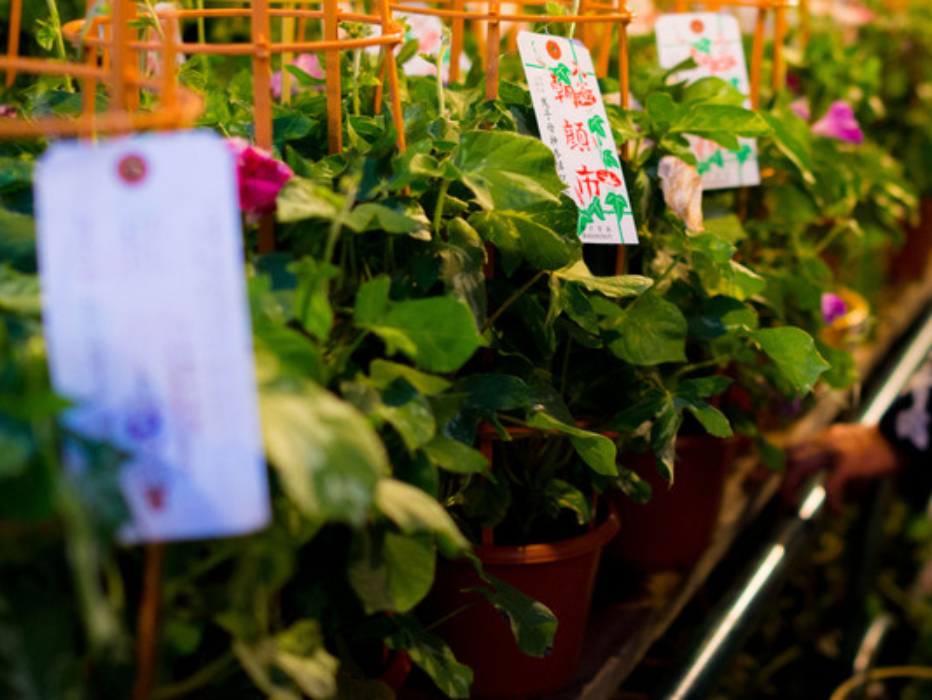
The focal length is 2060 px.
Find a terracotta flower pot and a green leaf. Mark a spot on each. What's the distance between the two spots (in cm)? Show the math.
Terracotta flower pot: at (493, 632), depth ≈ 142.6 cm
Green leaf: at (322, 452), depth ≈ 100.6 cm
Difference across the image ≈ 17.5 cm
Depth difference = 142.6 - 100.6 = 42.0 cm
Distance = sqrt(difference across the image^2 + depth difference^2) = sqrt(17.5^2 + 42.0^2) = 45.5 cm
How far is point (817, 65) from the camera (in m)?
2.344
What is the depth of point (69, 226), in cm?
96.5
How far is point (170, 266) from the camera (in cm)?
97.4
